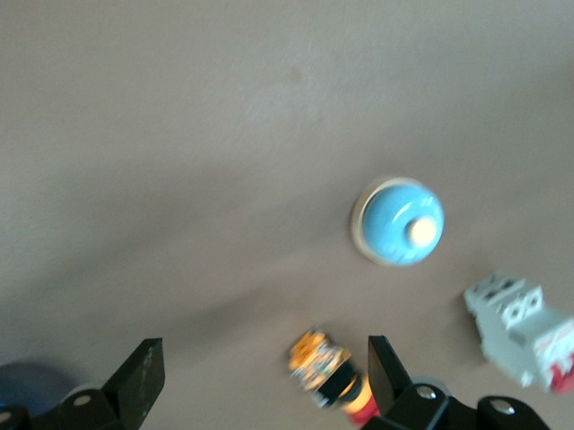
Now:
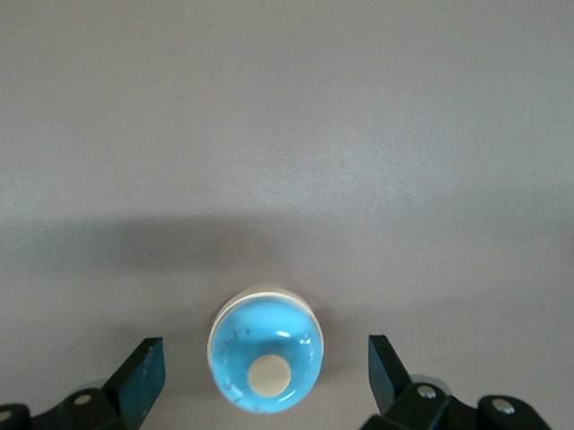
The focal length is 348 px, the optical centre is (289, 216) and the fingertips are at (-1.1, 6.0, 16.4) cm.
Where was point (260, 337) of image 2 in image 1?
[407, 211]
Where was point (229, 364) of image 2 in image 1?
[392, 236]
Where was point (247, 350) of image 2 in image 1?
[401, 223]
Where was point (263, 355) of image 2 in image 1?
[414, 220]
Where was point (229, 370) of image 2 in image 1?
[393, 239]
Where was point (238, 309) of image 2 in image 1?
[375, 201]
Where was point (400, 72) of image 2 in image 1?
out of view
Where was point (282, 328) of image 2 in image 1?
[416, 202]
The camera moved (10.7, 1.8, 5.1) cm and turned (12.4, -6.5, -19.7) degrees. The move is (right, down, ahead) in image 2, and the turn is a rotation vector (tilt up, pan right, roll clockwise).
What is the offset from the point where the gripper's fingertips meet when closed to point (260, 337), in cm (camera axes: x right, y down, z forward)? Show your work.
Same point in image 1: (407, 211)
Lens distortion: small
Corrected for the turn = (407, 211) rotated by (-12.4, 6.5, 19.7) degrees = (438, 339)
Parallax in x = 438 - 260 = 178 px
Pixels from centre = 438 - 289 = 149 px
Depth = (focal length × move right - pixels from centre × move ahead) / parallax = (348 × 10.7 - 149 × 5.1) / 178 = (3723.6 - 759.9) / 178 = 2963.7 / 178 = 16.6 cm
Right of the camera = (x - centre x) × depth / focal length = (260 - 289) × 16.6 / 348 = -1.4 cm
Down from the camera = (y - centre y) × depth / focal length = (337 - 216) × 16.6 / 348 = 5.8 cm
Offset = (right, down, depth) - fingertips = (-1.4, 5.8, 16.6) - (-1.1, 6.0, 16.4) = (-0.3, -0.2, 0.2) cm
Between the fingers? yes
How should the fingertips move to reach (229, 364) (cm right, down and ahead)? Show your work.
Same point in image 1: (392, 236)
Lens distortion: small
Corrected for the turn = (392, 236) rotated by (-12.4, 6.5, 19.7) degrees = (415, 359)
Parallax in x = 415 - 229 = 186 px
Pixels from centre = 415 - 289 = 126 px
Depth = (focal length × move right - pixels from centre × move ahead) / parallax = (348 × 10.7 - 126 × 5.1) / 186 = (3723.6 - 642.6) / 186 = 3081 / 186 = 16.6 cm
Right of the camera = (x - centre x) × depth / focal length = (229 - 289) × 16.6 / 348 = -2.9 cm
Down from the camera = (y - centre y) × depth / focal length = (364 - 216) × 16.6 / 348 = 7.1 cm
Offset = (right, down, depth) - fingertips = (-2.9, 7.1, 16.6) - (-1.1, 6.0, 16.4) = (-1.8, 1.1, 0.2) cm
Between the fingers? maybe
